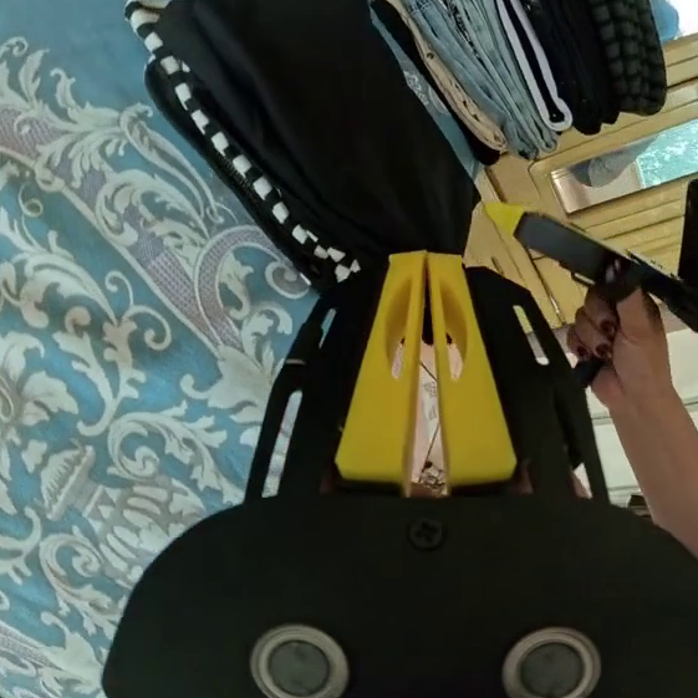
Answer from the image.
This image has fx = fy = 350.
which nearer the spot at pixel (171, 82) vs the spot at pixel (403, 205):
spot at pixel (171, 82)
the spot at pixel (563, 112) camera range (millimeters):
487
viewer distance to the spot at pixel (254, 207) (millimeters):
307
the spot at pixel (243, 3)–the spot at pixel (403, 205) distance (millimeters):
301
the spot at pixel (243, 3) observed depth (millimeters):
239
